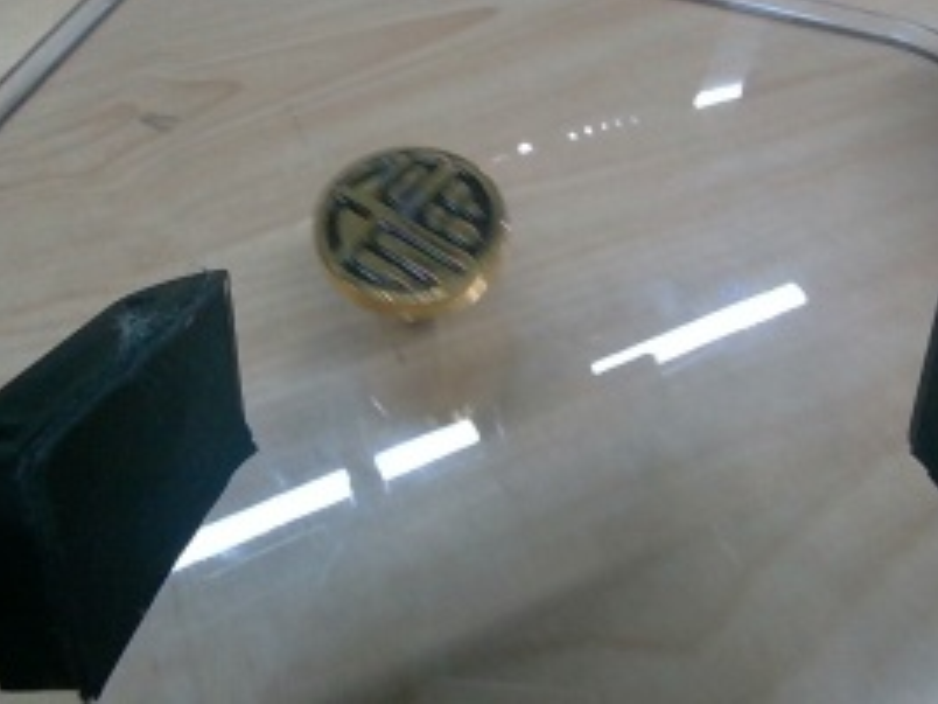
- Measure how far the round gold knob located at (411, 225) and the lid located at (747, 443) are from each other. Use a full sentence.
- A string stretched from the round gold knob located at (411, 225) to the lid located at (747, 443) would measure 0.075 m.
- I need the width of the round gold knob located at (411, 225). Use a full sentence.
- For the round gold knob located at (411, 225), the width is 0.031 m.
- Guess how far the lid located at (747, 443) is from the lens. Use a full sentence.
- The camera sees the lid located at (747, 443) at a depth of 0.143 m.
